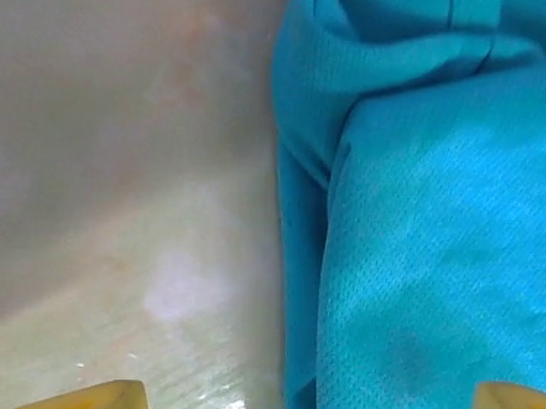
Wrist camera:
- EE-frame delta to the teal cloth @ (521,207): Right by 2.0in; up by 0.1in; forward by 2.0in
